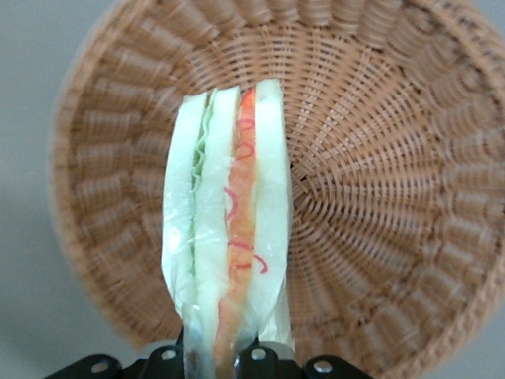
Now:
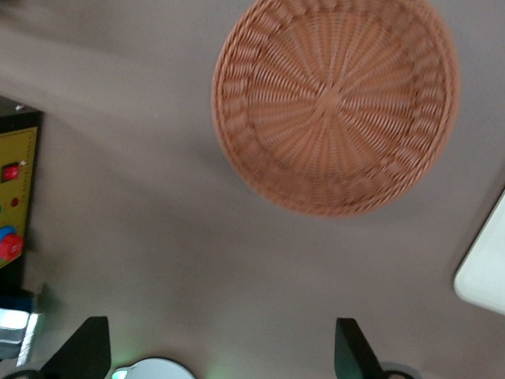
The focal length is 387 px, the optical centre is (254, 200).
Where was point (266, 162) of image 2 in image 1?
[147, 269]
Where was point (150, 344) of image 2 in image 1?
out of view
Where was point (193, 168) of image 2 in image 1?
[26, 240]
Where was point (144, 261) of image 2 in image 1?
out of view
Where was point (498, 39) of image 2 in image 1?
out of view
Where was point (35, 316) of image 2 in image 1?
out of view
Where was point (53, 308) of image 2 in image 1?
out of view
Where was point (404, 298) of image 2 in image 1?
out of view
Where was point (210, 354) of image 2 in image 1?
out of view
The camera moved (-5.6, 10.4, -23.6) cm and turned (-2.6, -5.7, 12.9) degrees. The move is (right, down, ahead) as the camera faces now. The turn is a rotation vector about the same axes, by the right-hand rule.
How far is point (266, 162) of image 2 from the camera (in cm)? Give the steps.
In image 1: (147, 269)
Lens distortion: small
Corrected for the turn = (147, 269) rotated by (2.6, 5.7, -12.9) degrees = (203, 267)
Disparity in y = 267 - 162 = 105 px
Pixels from centre = 267 - 200 = 67 px
Depth = (focal length × move down - pixels from centre × move ahead) / disparity = (387 × 10.4 - 67 × (-23.6)) / 105 = (4024.8 - (-1581.2)) / 105 = 5606 / 105 = 53.4 cm
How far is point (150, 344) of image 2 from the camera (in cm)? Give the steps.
In image 1: out of view, so can't triangulate
Depth ≈ 69.2 cm
